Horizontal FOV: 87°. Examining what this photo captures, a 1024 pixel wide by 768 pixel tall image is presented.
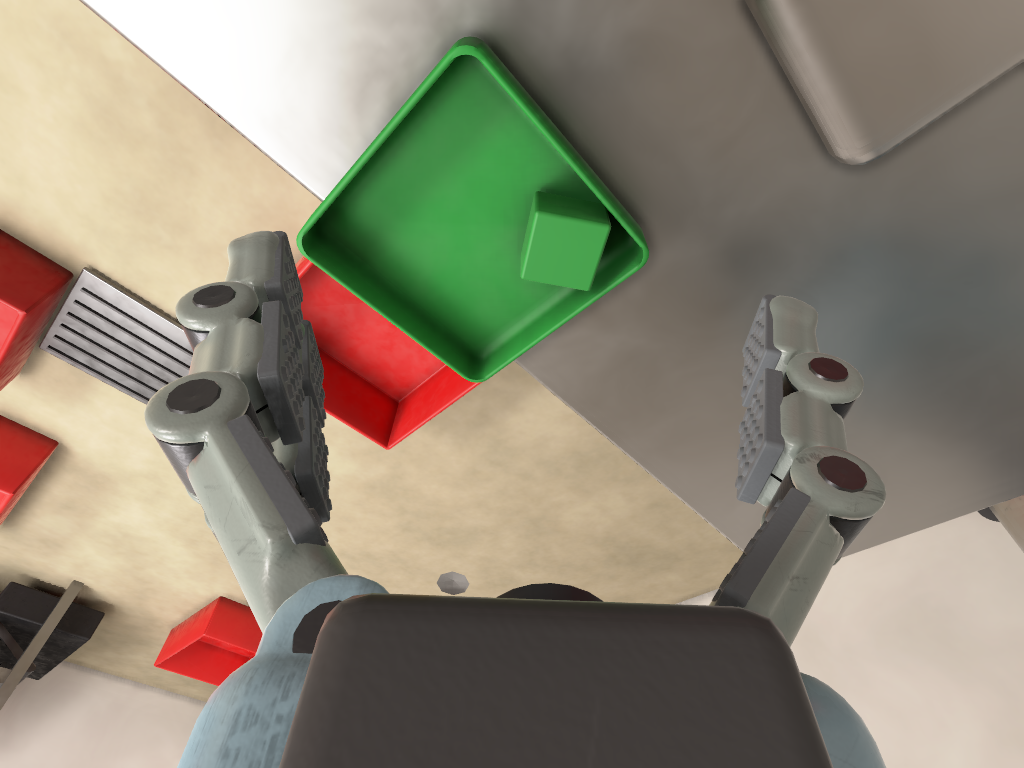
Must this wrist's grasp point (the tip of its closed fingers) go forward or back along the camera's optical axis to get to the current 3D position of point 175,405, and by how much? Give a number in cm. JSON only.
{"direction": "back", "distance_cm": 6.2}

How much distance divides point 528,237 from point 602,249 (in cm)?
3.6

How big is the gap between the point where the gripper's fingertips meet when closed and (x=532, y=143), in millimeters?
144

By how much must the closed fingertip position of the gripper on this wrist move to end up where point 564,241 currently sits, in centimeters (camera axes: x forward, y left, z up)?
(11.2, -2.0, 4.9)

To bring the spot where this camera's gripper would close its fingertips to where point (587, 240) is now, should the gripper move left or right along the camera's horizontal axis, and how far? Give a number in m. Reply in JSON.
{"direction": "right", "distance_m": 0.031}

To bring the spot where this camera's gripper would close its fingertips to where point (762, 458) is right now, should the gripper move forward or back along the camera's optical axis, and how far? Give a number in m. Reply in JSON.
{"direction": "back", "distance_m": 0.043}

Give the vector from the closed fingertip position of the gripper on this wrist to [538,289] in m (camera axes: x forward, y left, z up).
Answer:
(0.161, -0.010, 0.035)

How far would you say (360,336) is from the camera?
146.3 cm

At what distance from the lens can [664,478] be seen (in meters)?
0.419

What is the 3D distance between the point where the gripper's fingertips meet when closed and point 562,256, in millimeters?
127

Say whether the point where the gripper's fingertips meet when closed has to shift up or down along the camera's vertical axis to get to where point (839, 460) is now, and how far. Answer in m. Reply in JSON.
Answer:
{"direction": "down", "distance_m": 0.032}

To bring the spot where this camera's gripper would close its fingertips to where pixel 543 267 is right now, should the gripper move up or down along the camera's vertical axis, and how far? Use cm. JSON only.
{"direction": "up", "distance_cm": 3.9}

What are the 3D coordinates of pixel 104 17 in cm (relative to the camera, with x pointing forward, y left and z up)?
(22.7, 17.2, 15.5)

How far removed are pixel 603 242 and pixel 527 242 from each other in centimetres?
3.6

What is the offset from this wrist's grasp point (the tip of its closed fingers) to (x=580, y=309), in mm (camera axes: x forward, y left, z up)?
(143, -32, 21)

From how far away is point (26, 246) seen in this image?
1.310 metres

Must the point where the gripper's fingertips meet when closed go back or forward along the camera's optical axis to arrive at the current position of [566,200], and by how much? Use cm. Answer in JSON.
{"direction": "forward", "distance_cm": 11.8}

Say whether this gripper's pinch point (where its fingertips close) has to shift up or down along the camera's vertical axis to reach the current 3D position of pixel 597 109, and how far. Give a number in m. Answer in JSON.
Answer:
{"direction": "up", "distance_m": 0.107}

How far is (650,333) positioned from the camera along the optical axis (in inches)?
12.89

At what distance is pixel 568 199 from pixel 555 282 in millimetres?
41
